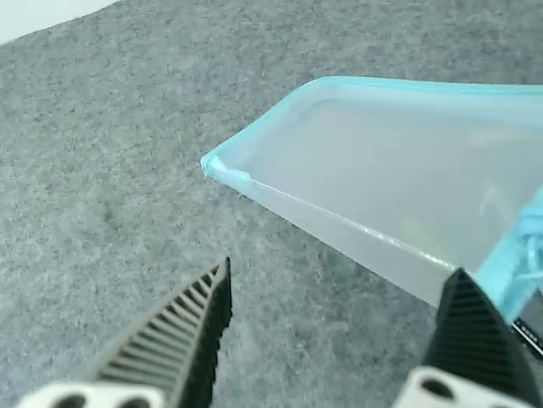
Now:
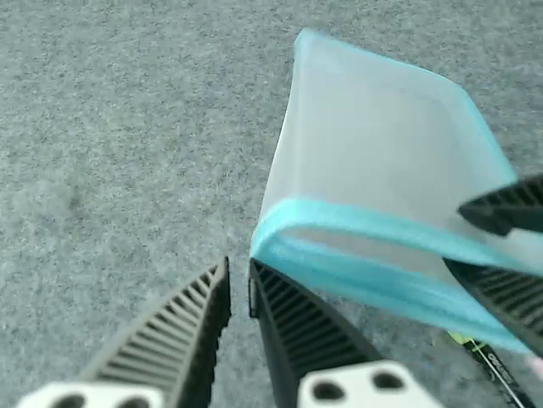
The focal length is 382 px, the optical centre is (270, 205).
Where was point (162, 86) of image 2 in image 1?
[158, 102]
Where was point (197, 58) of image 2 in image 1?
[183, 70]
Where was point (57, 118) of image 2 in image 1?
[77, 148]
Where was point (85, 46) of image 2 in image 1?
[86, 80]
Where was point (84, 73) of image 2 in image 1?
[90, 104]
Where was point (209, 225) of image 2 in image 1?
[221, 213]
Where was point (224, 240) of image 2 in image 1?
[235, 223]
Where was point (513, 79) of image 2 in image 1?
[466, 30]
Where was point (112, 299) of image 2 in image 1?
[155, 287]
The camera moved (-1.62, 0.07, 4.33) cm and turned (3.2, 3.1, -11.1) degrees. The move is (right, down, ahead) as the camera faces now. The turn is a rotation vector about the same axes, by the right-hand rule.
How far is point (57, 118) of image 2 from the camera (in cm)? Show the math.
In image 1: (77, 148)
Lens distortion: small
Without the rotation = (77, 148) rotated by (-3.2, -3.1, 11.1) degrees = (65, 130)
Shift in y = 130 - 118 = 12 px
Pixels from centre = 130 - 205 = -75 px
Depth = (focal length * move down - pixels from centre * move ahead) / shift = (382 * 0.07 - (-75) * 4.33) / 12 = (26.74 - (-324.75)) / 12 = 351.49 / 12 = 29.3 cm
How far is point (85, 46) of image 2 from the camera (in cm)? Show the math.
In image 1: (86, 80)
Lens distortion: small
Without the rotation = (86, 80) rotated by (-3.2, -3.1, 11.1) degrees = (90, 65)
Shift in y = 65 - 46 = 19 px
Pixels from centre = 65 - 205 = -140 px
Depth = (focal length * move down - pixels from centre * move ahead) / shift = (382 * 0.07 - (-140) * 4.33) / 19 = (26.74 - (-606.2)) / 19 = 632.94 / 19 = 33.3 cm
